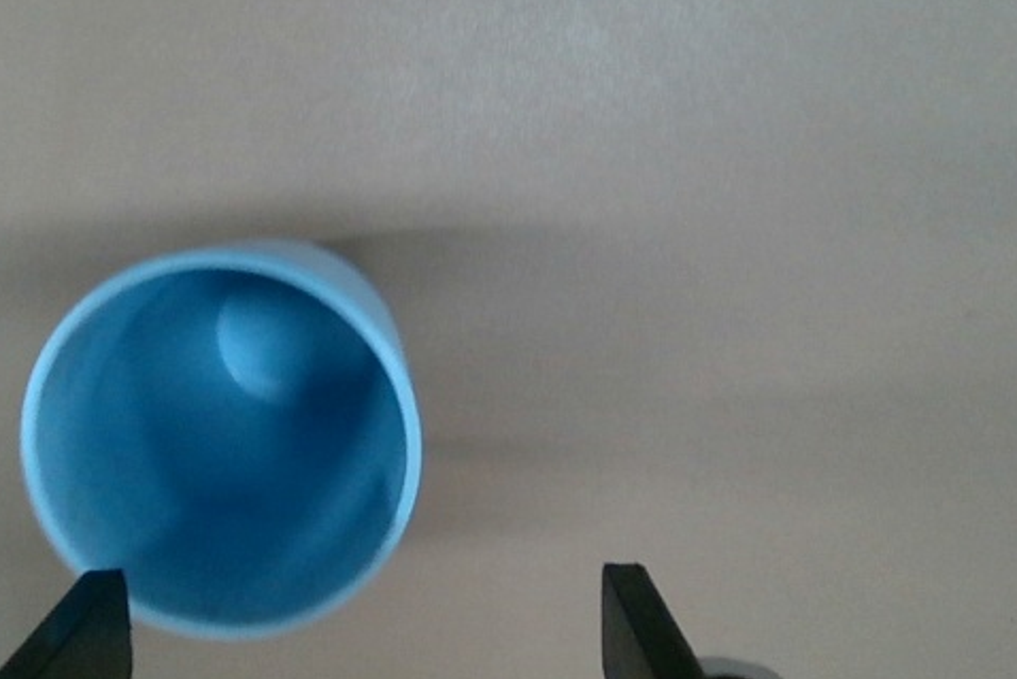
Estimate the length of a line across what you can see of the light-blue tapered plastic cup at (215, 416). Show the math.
Real size ≈ 8.5 cm
Edges: (183, 252), (259, 634)
Size in pixels = sqrt((259 - 183)^2 + (634 - 252)^2) = 389 px
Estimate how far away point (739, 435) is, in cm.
26.0
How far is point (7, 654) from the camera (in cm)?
27.7
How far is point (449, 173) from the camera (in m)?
0.247
